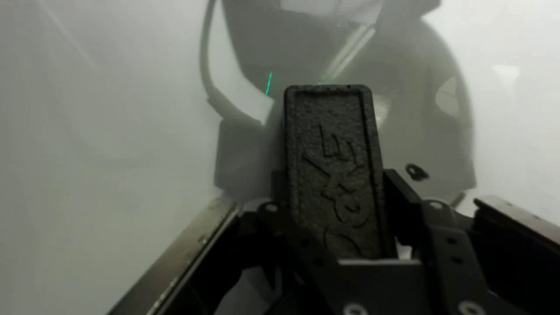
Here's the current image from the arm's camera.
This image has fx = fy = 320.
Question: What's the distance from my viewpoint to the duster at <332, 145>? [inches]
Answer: Around 6.4 inches.

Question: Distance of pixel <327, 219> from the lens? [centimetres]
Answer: Close to 14.6 centimetres.

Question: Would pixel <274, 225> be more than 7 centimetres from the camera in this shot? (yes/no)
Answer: yes

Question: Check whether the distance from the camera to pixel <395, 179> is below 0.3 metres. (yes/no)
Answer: yes

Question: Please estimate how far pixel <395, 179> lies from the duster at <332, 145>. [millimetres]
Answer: Close to 34 millimetres.

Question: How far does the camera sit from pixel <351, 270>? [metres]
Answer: Looks like 0.092 metres.

